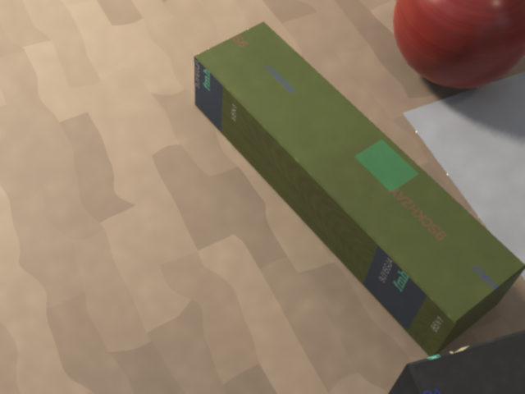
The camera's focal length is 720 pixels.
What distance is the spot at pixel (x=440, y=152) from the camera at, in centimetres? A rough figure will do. 38 cm.
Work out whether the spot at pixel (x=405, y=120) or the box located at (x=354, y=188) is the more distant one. The spot at pixel (x=405, y=120).
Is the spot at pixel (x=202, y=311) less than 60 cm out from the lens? Yes.
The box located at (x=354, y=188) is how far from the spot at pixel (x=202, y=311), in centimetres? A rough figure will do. 9 cm.
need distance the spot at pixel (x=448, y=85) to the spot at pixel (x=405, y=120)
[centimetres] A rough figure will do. 3 cm.
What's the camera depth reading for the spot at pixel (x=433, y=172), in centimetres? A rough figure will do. 37 cm.
